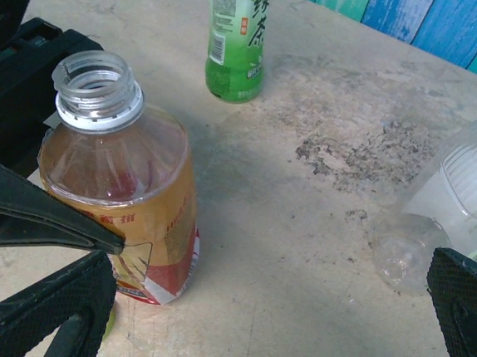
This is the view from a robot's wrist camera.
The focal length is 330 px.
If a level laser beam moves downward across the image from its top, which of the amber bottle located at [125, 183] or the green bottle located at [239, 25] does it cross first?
the green bottle
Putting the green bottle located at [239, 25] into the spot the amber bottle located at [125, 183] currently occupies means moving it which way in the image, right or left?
left
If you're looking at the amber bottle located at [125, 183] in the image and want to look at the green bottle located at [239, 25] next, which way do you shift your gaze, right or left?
right
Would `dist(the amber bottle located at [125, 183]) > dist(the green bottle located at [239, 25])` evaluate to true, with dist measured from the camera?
no
